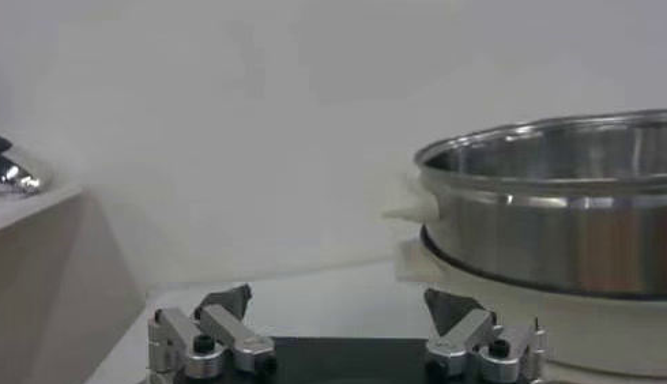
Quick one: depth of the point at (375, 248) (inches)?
29.5in.

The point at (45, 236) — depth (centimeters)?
73.2cm.

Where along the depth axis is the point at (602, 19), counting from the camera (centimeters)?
64.5cm.

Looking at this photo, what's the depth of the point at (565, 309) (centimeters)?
28.9cm.

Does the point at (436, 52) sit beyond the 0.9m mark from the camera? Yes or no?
No.

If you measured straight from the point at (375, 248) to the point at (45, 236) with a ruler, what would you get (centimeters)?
55.1cm.

